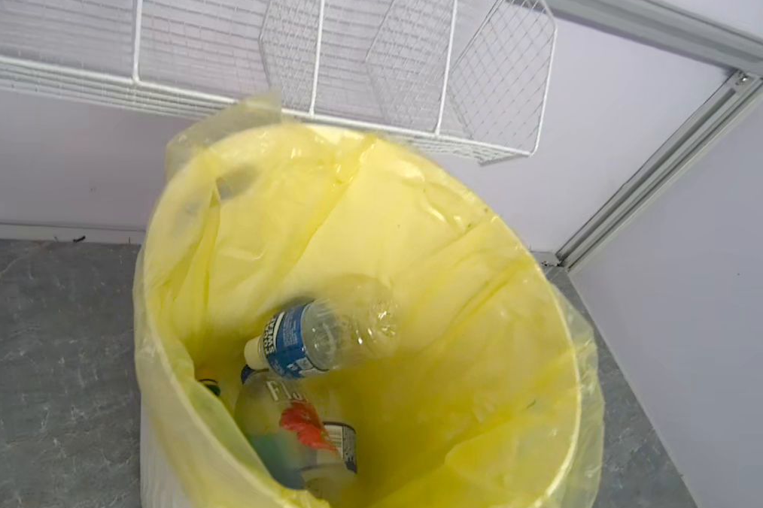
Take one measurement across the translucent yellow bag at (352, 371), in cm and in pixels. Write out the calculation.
Actual span ≈ 24.4 cm
Opposite edges: (135, 313), (601, 439)
Apparent span = √((601 - 135)² + (439 - 313)²) = 483 px
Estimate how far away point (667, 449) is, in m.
0.730
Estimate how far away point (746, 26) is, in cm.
62.1
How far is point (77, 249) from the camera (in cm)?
57.2
